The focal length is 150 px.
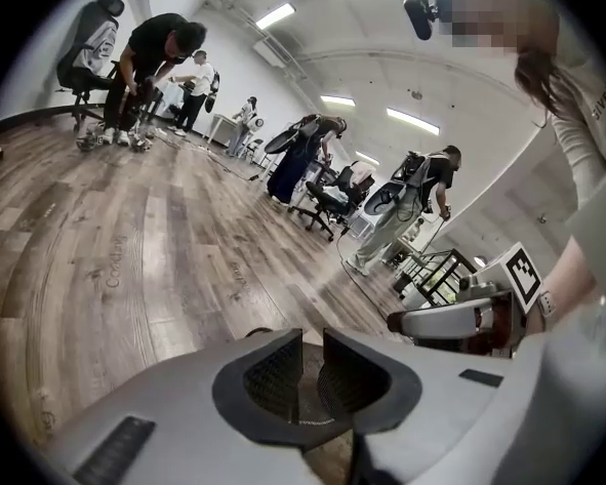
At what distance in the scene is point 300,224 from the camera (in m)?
1.84

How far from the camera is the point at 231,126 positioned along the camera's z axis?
12.155 ft

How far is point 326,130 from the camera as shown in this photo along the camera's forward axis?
166.1 centimetres

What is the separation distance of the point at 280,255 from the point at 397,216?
1.12 meters

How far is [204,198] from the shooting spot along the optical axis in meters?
0.91

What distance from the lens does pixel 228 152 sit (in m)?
3.50

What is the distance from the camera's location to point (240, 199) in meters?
1.30

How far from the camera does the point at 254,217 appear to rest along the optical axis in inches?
45.30

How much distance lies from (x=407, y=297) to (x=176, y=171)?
108.12 inches

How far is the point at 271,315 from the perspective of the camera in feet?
1.63

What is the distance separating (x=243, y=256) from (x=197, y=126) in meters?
4.98

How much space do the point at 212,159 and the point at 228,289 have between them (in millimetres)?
2299

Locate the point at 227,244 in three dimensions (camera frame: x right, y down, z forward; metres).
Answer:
(-0.352, 0.008, 0.683)

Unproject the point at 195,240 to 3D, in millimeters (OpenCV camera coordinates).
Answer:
(-440, -11, 567)

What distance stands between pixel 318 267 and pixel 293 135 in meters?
1.52

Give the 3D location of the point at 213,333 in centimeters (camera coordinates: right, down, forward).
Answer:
(-23.1, 23.1, 33.2)

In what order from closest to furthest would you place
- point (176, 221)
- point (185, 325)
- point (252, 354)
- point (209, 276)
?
point (252, 354)
point (185, 325)
point (209, 276)
point (176, 221)

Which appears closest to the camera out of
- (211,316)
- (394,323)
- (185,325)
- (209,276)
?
(394,323)

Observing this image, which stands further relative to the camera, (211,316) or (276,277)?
(276,277)

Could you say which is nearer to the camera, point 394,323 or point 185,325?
point 394,323

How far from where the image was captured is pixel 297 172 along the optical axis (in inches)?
73.84

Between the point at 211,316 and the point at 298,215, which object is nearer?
the point at 211,316

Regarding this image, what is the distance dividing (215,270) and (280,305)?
0.27m
